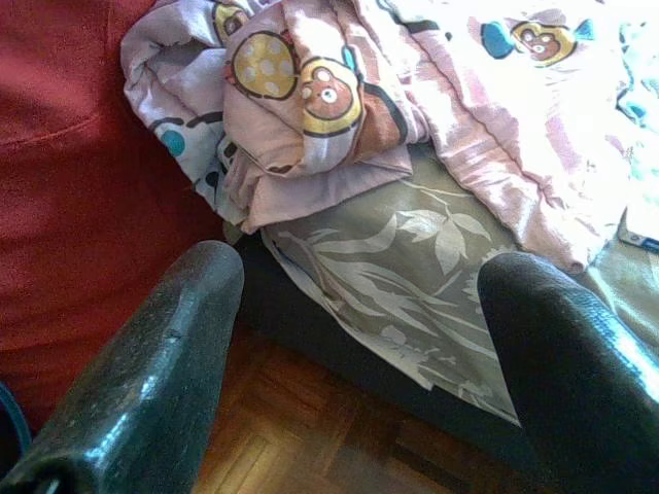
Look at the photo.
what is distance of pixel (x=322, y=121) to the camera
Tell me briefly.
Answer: About 347 millimetres from the camera.
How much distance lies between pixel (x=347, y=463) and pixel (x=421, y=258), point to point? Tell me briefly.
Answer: About 402 millimetres apart.
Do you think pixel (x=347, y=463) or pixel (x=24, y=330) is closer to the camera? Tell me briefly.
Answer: Pixel (x=24, y=330) is closest.
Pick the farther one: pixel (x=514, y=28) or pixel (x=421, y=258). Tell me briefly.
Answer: The farther one is pixel (x=514, y=28).
